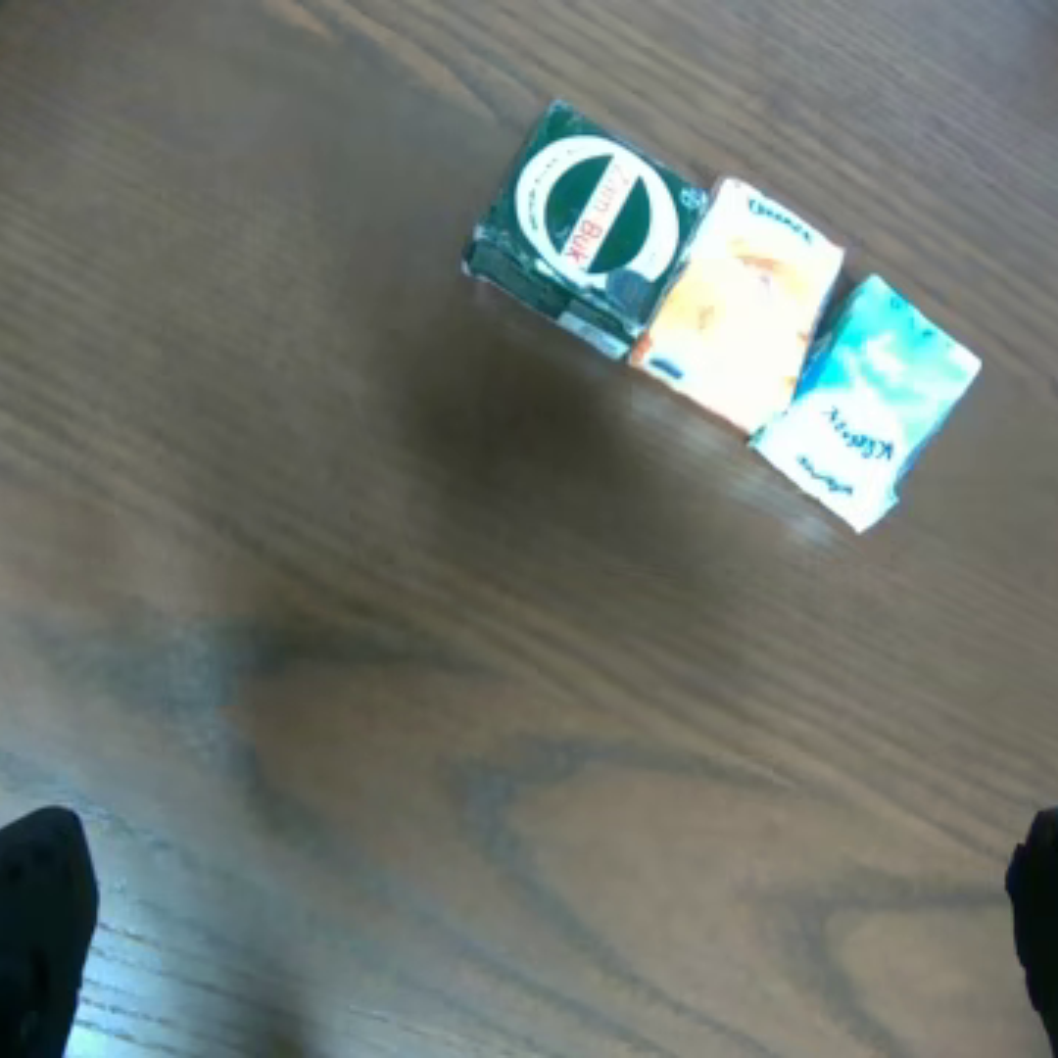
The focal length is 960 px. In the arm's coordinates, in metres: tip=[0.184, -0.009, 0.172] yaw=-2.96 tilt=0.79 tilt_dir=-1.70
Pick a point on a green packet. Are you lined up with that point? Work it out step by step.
Green packet: pixel (586, 224)
Going straight down, the gripper lands at: (343, 829)
Error right in the image ≈ 0.061 m
Error up in the image ≈ 0.187 m
Image right, in the arm's axes = (cos(yaw), sin(yaw)) = (cos(-2.96), sin(-2.96)) = (-0.984, -0.181)
Image up, in the arm's axes = (-sin(yaw), cos(yaw)) = (0.181, -0.984)
Move = error right · image right + error up · image up = 0.061 · (-0.984, -0.181) + 0.187 · (0.181, -0.984) = (-0.026, -0.195) m
Goal = tip + move = (0.184, -0.009) + (-0.026, -0.195) = (0.158, -0.204) m
Distance to move = √((-0.026)² + (-0.195)²) = 0.197 m
Lined up (within 0.02 m)? 0.197 ≥ 0.02, so no
